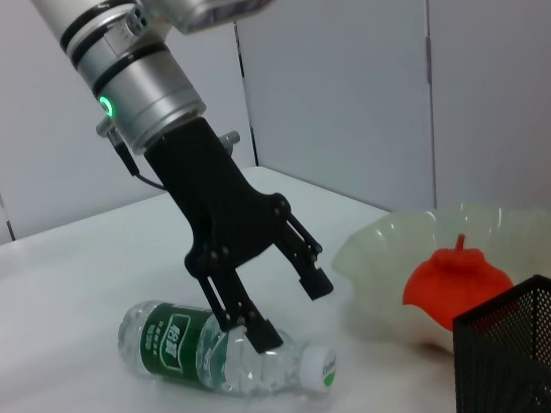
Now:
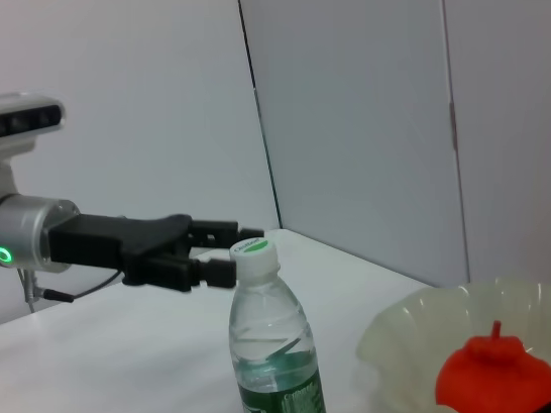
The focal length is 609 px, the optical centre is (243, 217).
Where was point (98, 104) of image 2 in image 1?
hidden
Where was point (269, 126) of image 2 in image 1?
[249, 63]
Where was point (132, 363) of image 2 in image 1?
[118, 282]
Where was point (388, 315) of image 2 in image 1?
[361, 235]
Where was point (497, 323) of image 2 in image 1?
[461, 236]
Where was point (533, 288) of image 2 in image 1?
[494, 211]
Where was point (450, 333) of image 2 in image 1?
[417, 253]
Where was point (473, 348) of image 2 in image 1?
[439, 259]
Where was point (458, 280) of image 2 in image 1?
[426, 209]
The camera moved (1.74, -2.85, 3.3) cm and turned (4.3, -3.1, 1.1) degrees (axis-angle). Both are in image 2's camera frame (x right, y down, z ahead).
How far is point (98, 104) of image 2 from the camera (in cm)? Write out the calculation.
Match in image 1: hidden, so can't triangulate
Depth by eye ≈ 86.3 cm
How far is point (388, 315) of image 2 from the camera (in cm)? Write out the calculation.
Match in image 1: (361, 235)
Lens distortion: small
Corrected for the turn = (361, 235) rotated by (-4.3, 3.1, -1.1) degrees = (397, 279)
Disparity in y = 279 − 315 = -36 px
Pixels from centre = 279 − 217 = 62 px
Depth = (focal length × move down − pixels from centre × move ahead) / disparity = (609 × (-2.85) − 62 × 3.3) / (-36) = (-1735.65 − 204.6) / (-36) = -1940.25 / (-36) = 53.9 cm
